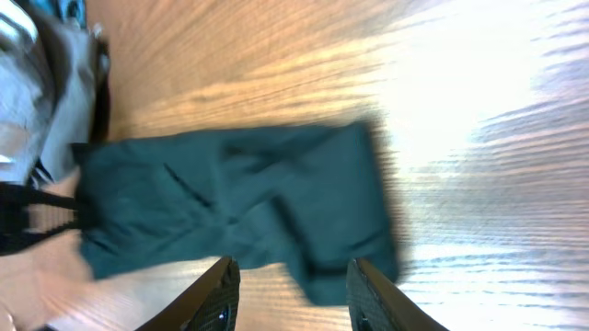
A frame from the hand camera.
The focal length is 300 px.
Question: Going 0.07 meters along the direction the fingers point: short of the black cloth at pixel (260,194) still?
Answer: Yes

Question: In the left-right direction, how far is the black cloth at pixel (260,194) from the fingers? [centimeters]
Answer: Maybe 3.0 centimeters to the left.

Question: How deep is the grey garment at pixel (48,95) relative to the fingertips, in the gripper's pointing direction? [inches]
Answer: I'd say 12.3 inches.

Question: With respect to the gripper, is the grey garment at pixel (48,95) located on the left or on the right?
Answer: Should be left.

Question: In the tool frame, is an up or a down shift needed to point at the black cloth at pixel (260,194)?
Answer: It's down in the gripper's frame.

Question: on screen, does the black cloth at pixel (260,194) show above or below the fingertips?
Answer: In the photo, the black cloth at pixel (260,194) is above the fingertips.

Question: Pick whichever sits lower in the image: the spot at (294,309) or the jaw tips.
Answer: In the image, the spot at (294,309) appears lower than the jaw tips.

